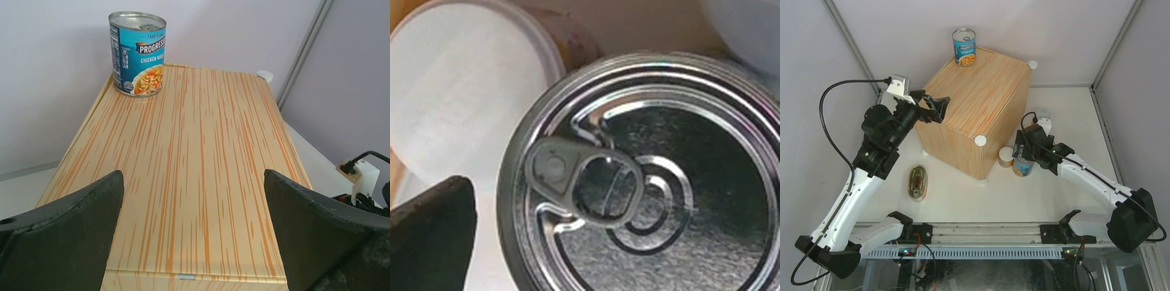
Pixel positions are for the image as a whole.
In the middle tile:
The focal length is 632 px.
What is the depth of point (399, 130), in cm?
21.0
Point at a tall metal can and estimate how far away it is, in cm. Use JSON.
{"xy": [663, 204], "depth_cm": 16.4}
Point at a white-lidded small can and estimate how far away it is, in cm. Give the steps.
Pixel: (457, 94)
Edges: (402, 163), (511, 3)
Size in the image = sqrt((511 - 402)**2 + (163 - 3)**2) = 194 px
True size ~ 6.6 cm
Distance from the camera = focal length * true size / size in the image = 632 * 6.6 / 194 = 21.5 cm
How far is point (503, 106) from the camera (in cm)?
20.3
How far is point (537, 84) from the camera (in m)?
0.202
